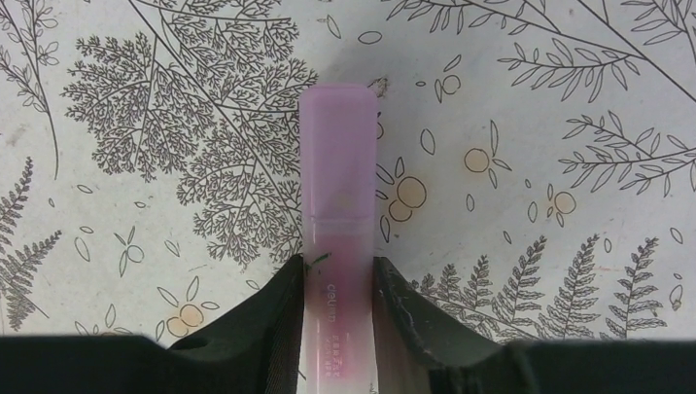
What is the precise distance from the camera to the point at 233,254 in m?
0.153

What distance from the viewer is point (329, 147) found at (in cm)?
12.6

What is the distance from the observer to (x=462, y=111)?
14.0 centimetres

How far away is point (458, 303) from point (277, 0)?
12.1cm

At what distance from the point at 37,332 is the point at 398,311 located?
0.156m

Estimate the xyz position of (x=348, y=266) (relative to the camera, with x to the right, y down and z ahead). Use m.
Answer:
(0.000, 0.022, 0.134)

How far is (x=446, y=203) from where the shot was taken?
146 millimetres

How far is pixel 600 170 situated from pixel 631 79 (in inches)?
1.17

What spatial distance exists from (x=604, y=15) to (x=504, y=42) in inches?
1.22

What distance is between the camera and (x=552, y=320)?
15.2 centimetres

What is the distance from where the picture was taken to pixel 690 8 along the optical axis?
0.131 m

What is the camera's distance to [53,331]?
16.3 centimetres

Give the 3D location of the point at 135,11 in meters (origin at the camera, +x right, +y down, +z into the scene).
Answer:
(-0.070, -0.061, 0.139)

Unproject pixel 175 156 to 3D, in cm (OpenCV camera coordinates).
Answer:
(-6.1, -1.4, 14.7)

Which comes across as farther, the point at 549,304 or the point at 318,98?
the point at 549,304

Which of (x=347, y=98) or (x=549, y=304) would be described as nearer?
(x=347, y=98)

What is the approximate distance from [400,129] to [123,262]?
11.3 centimetres

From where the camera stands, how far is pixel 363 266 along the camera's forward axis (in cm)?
13.5

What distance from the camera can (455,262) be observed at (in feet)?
0.491

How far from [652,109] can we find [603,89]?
0.058 ft
